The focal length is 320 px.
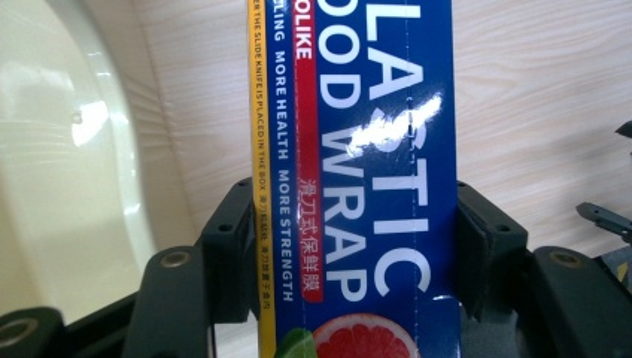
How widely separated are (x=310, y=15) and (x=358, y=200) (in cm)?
4.9

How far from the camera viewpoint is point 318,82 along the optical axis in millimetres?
84

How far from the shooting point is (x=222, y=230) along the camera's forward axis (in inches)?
2.96

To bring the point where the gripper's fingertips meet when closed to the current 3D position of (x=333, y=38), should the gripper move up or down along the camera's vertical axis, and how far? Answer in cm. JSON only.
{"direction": "up", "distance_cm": 4.4}

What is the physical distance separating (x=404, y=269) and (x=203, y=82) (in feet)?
0.866

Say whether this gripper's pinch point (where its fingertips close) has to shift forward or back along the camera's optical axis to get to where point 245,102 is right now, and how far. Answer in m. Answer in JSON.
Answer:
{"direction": "forward", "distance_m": 0.186}

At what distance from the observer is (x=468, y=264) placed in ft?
0.263

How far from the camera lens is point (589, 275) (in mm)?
63

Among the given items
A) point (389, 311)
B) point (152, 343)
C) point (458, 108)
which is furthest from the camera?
point (458, 108)

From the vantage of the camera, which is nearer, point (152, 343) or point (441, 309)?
point (152, 343)

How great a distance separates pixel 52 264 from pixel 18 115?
130 millimetres

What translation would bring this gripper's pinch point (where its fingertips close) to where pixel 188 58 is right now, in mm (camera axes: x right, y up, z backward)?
(-122, 113, -170)

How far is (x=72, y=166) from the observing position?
0.278 m

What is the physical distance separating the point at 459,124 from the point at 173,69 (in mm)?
291

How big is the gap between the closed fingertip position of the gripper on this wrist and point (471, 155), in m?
0.297

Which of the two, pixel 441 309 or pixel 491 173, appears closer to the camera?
pixel 441 309

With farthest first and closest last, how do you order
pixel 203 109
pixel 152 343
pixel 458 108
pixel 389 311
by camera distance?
1. pixel 458 108
2. pixel 203 109
3. pixel 389 311
4. pixel 152 343

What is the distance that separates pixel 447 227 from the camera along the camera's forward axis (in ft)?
0.280

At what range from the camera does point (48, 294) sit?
284mm

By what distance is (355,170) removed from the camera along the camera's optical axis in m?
0.084

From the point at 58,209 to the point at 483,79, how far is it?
0.432 metres

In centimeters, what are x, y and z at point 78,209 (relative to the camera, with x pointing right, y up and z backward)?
(-21.0, -2.7, -28.3)

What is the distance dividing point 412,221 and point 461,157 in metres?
0.306

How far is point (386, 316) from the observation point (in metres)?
0.083

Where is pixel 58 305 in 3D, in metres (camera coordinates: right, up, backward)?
(-0.232, -0.113, -0.289)

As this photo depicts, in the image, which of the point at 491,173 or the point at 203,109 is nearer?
the point at 203,109

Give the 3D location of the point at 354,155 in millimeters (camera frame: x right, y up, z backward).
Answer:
(10, 6, -84)
